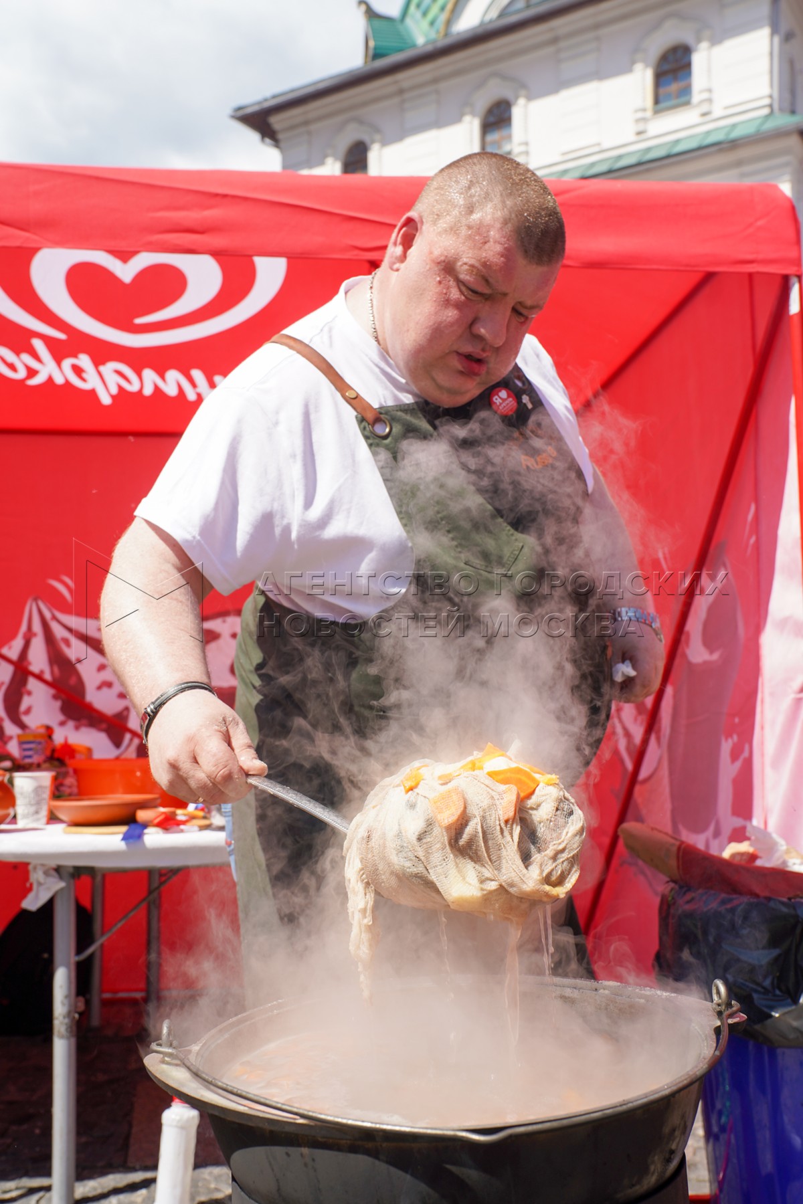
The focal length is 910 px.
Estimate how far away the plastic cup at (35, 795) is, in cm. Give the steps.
Edge pixels: (33, 770), (33, 826)
Real size ≈ 19.4 cm
Size in the image = 826 − 770 = 56 px
Distance = focal length × real size / size in the image = 910 × 19.4 / 56 = 315.2 cm
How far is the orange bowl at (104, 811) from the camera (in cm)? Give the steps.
Edge pixels: (50, 809), (159, 802)
Real size ≈ 36.6 cm
Size in the image = √((159 − 50)² + (809 − 802)²) = 109 px
Distance = focal length × real size / size in the image = 910 × 36.6 / 109 = 305.6 cm
